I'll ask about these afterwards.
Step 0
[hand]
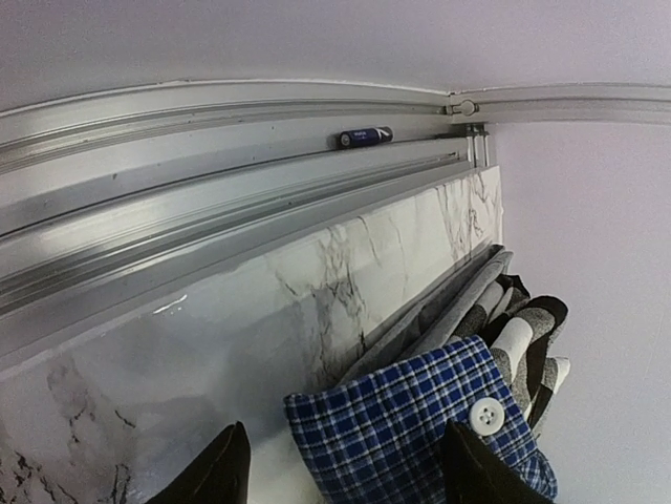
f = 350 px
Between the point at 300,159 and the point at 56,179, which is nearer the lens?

The point at 56,179, I think.

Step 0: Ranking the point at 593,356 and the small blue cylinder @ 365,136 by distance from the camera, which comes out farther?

The point at 593,356 is further.

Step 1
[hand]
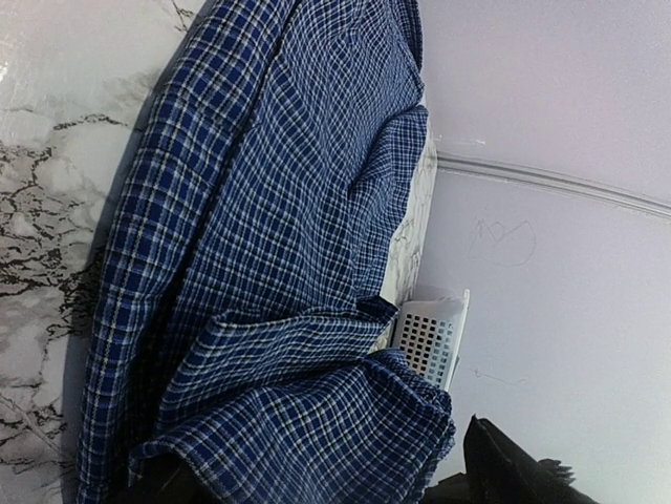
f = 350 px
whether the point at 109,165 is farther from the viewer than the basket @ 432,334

no

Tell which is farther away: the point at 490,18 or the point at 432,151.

I think the point at 432,151.

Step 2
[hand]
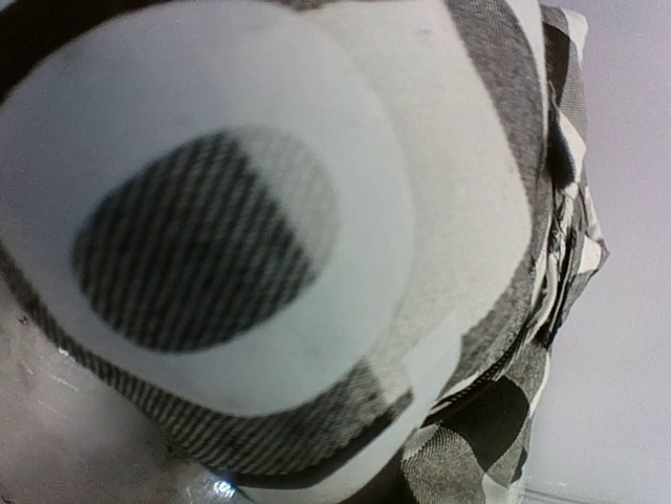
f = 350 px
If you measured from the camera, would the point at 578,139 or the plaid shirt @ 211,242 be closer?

It's the plaid shirt @ 211,242.

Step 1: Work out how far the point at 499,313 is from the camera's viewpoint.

710 mm, roughly.

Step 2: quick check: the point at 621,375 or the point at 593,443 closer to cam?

The point at 621,375, it seems.

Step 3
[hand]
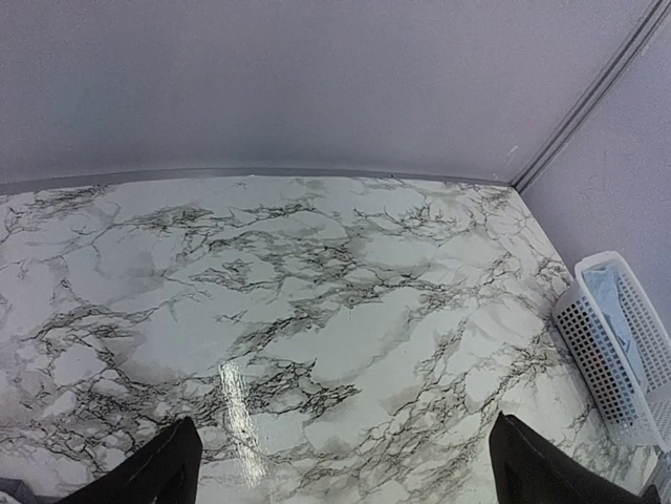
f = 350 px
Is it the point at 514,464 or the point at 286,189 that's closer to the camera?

The point at 514,464.

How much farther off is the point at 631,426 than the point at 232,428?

My estimate is 82 mm.

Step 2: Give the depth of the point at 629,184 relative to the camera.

The point at 629,184 sits about 214 mm away.

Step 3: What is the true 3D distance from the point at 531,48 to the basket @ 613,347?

Straight line: 491 mm.

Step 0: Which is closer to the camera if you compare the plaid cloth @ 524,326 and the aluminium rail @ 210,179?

The nearer one is the aluminium rail.

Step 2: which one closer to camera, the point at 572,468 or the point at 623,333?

That would be the point at 623,333.

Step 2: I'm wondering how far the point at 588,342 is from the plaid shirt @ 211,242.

The distance is about 430 mm.

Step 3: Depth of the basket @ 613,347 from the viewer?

Approximately 406 mm.

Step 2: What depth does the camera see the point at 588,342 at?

Maybe 334 mm.

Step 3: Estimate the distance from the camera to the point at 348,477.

The point at 348,477 sits about 298 mm away.

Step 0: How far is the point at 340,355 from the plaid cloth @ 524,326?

Approximately 107 mm.

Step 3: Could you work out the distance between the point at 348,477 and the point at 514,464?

I get 275 mm.

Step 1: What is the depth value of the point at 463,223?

The camera is 753 mm from the point at 463,223.

